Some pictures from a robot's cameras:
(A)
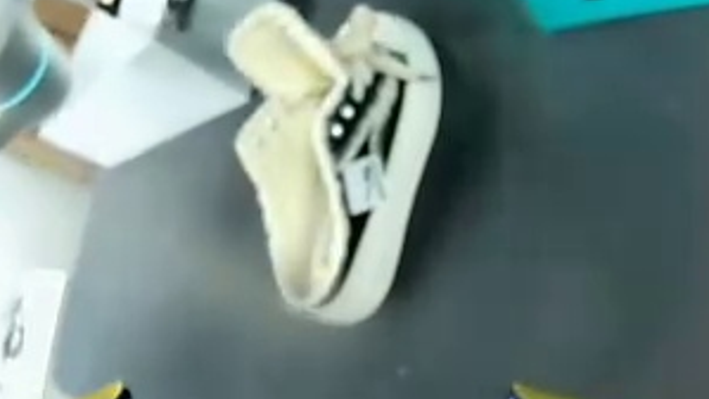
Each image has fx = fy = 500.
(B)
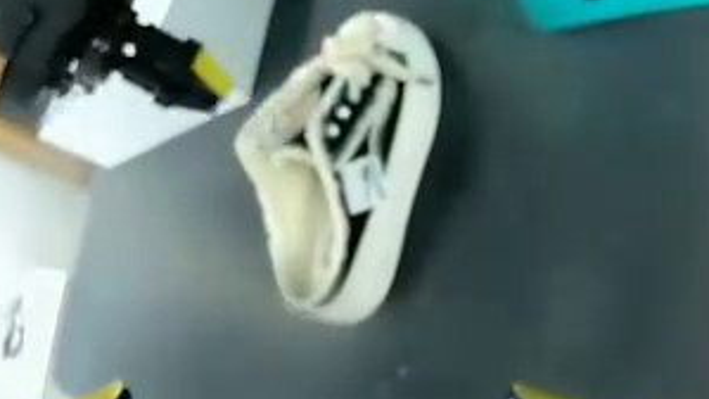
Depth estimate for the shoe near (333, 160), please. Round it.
32 cm.
